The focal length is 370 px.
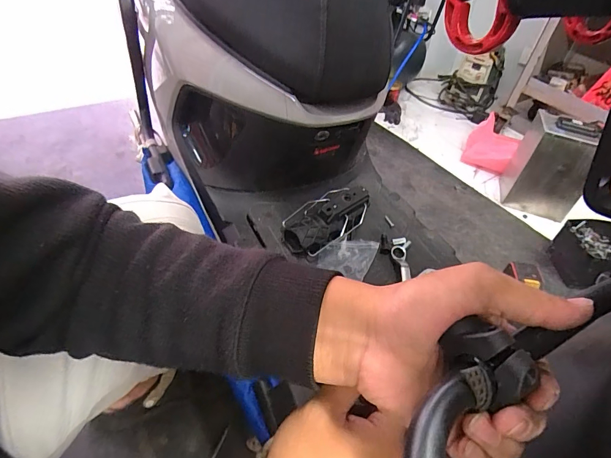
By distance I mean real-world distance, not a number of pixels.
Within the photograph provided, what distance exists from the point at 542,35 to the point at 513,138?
0.455 m

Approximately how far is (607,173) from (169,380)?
736mm

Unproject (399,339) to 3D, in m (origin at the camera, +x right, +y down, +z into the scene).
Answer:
(0.054, 0.063, 0.211)

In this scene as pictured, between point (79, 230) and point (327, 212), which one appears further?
point (327, 212)

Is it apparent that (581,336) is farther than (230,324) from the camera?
Yes

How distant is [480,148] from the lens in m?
1.533

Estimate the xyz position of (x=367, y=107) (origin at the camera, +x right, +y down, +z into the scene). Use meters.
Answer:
(0.099, -0.195, 0.581)

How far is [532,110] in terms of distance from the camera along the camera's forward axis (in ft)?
6.014

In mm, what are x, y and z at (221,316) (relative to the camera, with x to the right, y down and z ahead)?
(-57, 59, 257)

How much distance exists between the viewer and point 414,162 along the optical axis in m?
1.487

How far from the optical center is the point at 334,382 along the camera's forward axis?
9.38 inches

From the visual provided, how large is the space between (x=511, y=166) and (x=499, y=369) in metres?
1.482

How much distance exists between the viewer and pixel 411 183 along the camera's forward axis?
4.530ft

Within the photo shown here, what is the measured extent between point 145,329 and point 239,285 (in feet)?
0.258

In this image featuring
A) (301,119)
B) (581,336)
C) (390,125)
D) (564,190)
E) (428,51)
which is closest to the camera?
(581,336)

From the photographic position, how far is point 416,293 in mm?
213

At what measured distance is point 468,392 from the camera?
0.188 m

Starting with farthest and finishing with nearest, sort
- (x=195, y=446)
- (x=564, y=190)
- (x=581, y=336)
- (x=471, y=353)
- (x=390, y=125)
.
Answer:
(x=390, y=125)
(x=564, y=190)
(x=195, y=446)
(x=581, y=336)
(x=471, y=353)

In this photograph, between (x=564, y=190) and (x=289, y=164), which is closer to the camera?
(x=289, y=164)

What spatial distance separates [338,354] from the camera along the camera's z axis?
230mm

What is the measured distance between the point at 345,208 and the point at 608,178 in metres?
0.390

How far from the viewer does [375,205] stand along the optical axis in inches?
28.28

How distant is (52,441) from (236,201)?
412 mm
